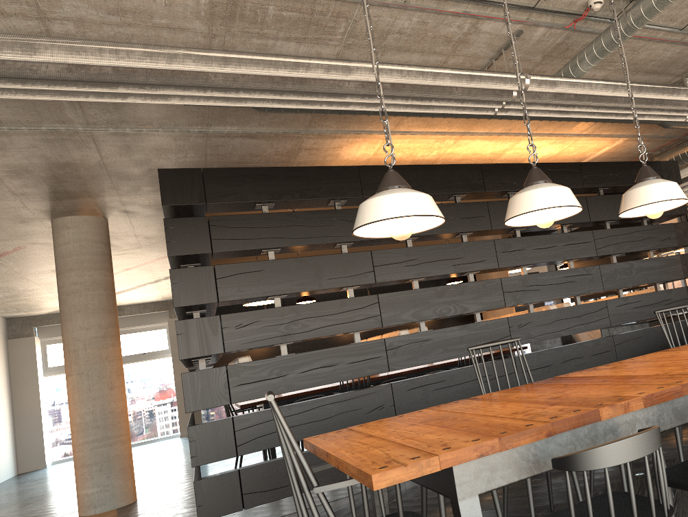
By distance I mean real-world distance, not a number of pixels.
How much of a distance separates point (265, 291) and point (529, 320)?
2.41 meters

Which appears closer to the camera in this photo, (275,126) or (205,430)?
(205,430)

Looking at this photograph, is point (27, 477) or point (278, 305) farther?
point (27, 477)

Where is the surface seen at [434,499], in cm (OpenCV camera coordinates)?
(63, 171, 403)

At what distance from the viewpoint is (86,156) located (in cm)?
557

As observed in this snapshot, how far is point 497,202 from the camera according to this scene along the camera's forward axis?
18.1 feet

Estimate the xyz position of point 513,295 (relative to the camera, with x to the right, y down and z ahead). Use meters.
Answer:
(1.60, 0.36, 5.36)

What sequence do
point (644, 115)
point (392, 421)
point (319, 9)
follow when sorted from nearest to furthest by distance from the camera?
point (392, 421) < point (319, 9) < point (644, 115)

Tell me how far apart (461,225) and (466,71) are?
1.97 m

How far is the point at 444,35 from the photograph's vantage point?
3.84 metres

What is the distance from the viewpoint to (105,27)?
12.1 feet

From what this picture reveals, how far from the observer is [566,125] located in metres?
5.68

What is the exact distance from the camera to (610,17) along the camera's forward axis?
143 inches

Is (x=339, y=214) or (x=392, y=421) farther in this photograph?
(x=339, y=214)

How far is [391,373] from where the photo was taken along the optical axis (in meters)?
5.04

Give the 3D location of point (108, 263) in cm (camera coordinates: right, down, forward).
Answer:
(-246, 7, 737)

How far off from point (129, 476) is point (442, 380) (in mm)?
3774

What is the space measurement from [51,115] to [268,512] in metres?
3.22

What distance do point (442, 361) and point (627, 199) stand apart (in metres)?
2.93

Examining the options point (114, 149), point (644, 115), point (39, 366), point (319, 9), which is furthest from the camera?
point (39, 366)

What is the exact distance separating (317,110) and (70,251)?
13.4ft

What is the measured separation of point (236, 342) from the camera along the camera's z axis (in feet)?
15.8

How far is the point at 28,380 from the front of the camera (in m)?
14.1
